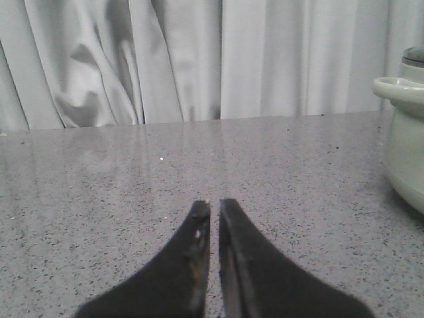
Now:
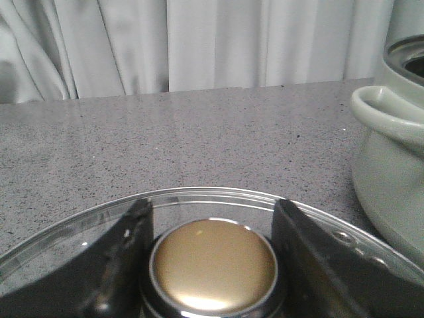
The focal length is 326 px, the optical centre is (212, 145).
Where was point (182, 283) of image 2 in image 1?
moved
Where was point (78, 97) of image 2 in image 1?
[145, 123]
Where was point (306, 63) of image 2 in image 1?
[344, 95]
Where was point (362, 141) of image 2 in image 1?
[389, 128]
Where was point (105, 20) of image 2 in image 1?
[171, 60]
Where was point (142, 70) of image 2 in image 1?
[198, 101]
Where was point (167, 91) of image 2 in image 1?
[219, 118]
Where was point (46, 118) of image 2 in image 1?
[120, 136]
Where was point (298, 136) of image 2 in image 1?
[337, 147]
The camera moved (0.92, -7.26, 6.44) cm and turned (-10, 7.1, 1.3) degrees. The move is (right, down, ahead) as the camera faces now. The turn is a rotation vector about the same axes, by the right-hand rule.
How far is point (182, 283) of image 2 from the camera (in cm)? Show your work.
Same point in image 1: it moved, so can't triangulate
Depth ≈ 6.2 cm
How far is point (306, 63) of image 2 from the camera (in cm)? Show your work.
Same point in image 1: (344, 95)
Lens distortion: small
With the camera's turn undone = (344, 95) rotated by (10, -7.1, -1.3) degrees = (302, 35)
Disparity in y = 35 − 63 = -28 px
Pixels from centre = 35 − 145 = -110 px
Depth = (focal length × move down − pixels from centre × move ahead) / disparity = (326 × (-7.26) − (-110) × 6.44) / (-28) = (-2366.76 − (-708.4)) / (-28) = -1658.36 / (-28) = 59.2 cm
